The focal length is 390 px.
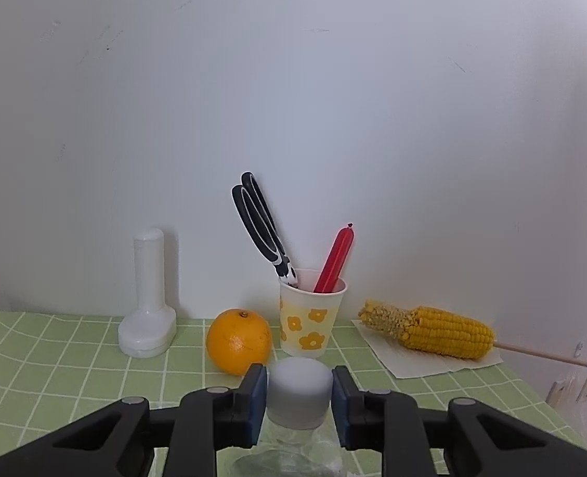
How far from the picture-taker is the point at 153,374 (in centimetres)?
33.4

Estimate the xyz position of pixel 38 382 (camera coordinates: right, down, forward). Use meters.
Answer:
(-0.234, 0.123, 0.284)

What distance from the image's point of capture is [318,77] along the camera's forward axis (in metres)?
0.410

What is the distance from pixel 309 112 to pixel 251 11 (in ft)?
0.436

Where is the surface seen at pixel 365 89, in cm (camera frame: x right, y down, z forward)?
(8.1, -17.3, 42.4)

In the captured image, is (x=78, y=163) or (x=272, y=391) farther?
(x=78, y=163)

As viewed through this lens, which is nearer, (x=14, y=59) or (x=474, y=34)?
(x=14, y=59)

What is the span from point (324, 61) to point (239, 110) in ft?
0.359

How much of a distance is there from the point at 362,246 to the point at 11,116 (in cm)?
44.5

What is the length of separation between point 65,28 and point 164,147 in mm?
186

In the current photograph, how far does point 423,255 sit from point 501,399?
214 mm

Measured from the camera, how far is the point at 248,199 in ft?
1.224

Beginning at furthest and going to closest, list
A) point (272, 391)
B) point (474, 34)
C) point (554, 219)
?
point (554, 219) → point (474, 34) → point (272, 391)

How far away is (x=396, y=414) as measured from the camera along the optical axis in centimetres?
8.6

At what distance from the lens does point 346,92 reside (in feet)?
1.381

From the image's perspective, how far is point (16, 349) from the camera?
1.040 ft

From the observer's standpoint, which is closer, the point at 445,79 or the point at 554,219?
the point at 445,79

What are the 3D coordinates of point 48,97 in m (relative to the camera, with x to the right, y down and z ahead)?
(-0.262, -0.160, 0.343)

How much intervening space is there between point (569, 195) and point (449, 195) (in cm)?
26.2

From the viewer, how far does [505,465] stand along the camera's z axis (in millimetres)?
57

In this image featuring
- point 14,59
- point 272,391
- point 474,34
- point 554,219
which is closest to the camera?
point 272,391

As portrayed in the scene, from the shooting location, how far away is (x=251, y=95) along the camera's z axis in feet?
1.310

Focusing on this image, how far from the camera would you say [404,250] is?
19.31 inches
